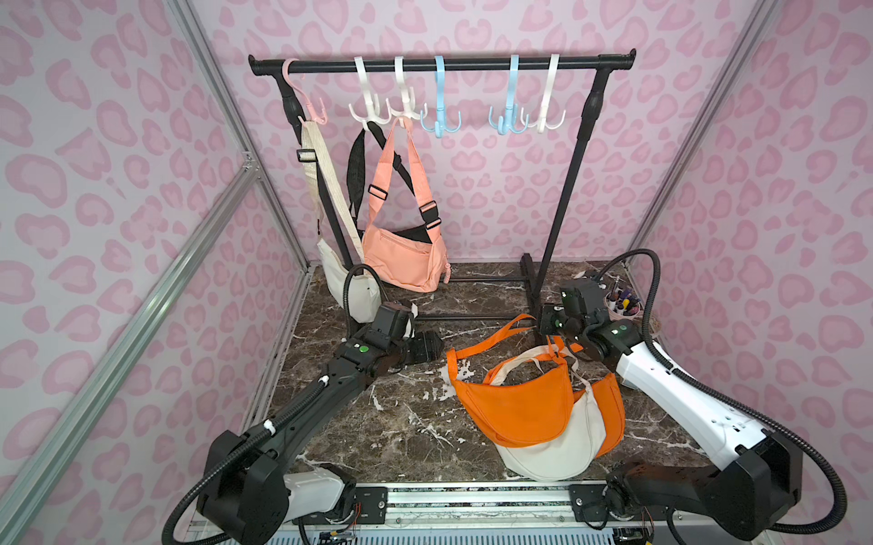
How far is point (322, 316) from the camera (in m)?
1.087
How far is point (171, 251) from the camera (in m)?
0.698
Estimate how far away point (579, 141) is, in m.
0.699
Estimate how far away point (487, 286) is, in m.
1.157
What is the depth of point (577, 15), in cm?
73.7
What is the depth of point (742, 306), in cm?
80.4
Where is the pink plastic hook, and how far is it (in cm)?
(323, 120), 65.8 cm
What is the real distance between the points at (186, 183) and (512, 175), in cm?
81.8
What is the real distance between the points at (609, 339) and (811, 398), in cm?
47.3
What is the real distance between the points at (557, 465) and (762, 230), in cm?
69.7
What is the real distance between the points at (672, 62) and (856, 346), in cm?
68.2
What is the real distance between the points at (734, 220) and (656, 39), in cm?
45.5
